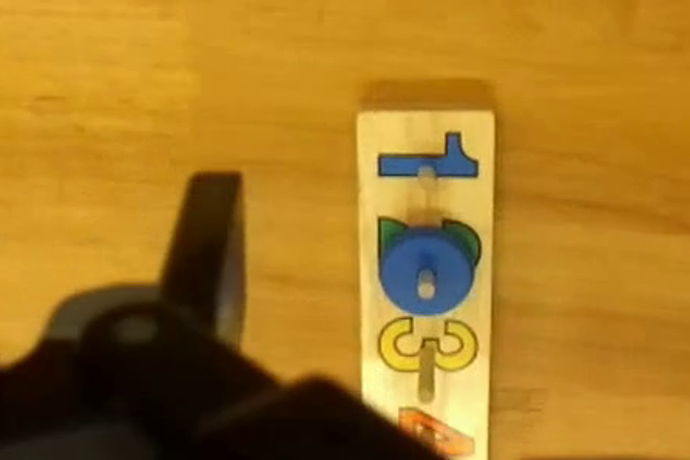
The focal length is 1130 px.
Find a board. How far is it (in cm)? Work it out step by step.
Position in the image: (428, 162)
Endpoints: (360, 293), (491, 293)
Span in pixels = 491 - 360 = 131 px
True span ~ 5.3 cm
Distance = focal length * true span / span in pixels = 1130 * 5.3 / 131 = 45.7 cm
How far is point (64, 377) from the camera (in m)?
0.112
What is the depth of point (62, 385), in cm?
11.2
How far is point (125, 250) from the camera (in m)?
0.479
